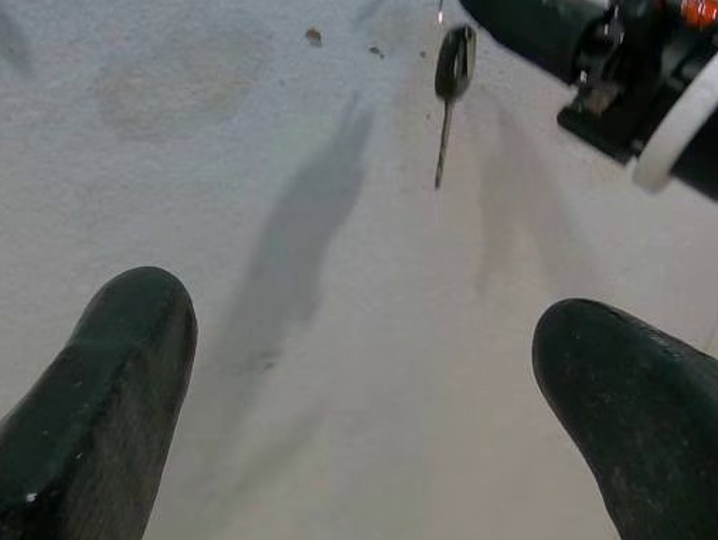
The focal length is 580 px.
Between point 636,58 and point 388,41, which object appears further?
point 388,41

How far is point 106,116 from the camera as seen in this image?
0.26 metres

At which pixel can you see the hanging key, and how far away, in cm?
(449, 88), 30.5 cm

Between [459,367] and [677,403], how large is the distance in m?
0.37

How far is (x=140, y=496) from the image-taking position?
73mm

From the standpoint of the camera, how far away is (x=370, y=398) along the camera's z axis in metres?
0.41

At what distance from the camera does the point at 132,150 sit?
10.52 inches

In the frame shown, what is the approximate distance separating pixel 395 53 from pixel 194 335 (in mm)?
242

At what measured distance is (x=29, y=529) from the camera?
0.171 ft

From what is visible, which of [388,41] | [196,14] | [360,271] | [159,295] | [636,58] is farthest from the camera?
[360,271]

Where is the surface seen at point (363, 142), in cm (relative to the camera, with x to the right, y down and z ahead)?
(0.2, -7.0, 31.9)

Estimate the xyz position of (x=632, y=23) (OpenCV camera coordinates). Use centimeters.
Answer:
(9.4, -8.5, 20.4)

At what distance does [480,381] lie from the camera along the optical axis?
456 millimetres

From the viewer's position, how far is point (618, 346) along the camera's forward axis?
0.274 feet

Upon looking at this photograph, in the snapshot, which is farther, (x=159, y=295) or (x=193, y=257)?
(x=193, y=257)

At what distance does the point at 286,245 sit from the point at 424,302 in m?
0.11

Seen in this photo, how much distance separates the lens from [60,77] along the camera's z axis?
9.52 inches

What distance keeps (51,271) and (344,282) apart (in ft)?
0.54
